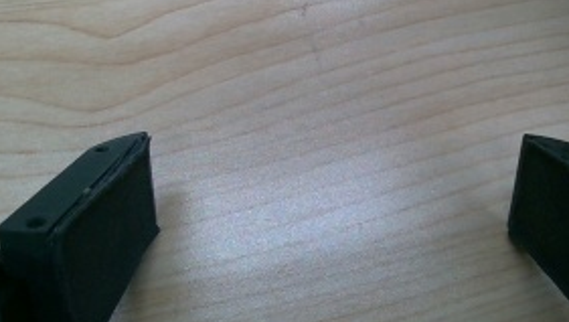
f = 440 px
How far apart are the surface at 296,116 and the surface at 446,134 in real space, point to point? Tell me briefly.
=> Estimated: 0.039 metres.
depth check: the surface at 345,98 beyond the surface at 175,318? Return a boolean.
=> True
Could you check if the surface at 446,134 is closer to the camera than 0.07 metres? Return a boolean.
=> False
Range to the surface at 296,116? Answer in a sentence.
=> Its depth is about 0.115 metres.
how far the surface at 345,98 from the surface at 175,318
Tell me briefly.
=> Best guess: 0.067 metres.
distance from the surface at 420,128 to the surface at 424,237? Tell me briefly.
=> roughly 0.029 metres
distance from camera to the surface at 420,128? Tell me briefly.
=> Roughly 0.113 metres from the viewpoint.
